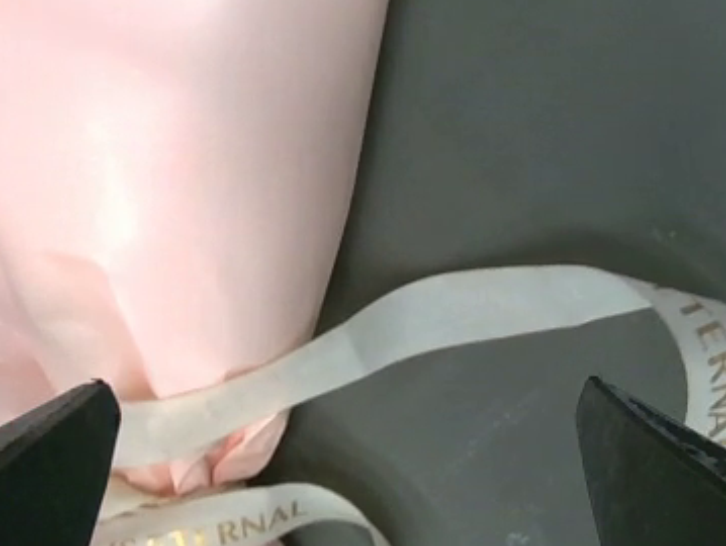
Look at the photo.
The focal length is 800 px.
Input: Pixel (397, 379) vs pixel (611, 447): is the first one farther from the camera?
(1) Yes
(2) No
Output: (1)
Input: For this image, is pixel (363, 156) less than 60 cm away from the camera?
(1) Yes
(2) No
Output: (1)
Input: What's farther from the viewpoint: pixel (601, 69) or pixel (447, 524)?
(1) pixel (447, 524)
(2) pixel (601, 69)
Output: (1)
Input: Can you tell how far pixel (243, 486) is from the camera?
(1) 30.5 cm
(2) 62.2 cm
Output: (1)
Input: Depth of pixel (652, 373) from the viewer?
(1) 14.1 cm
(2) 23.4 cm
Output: (2)
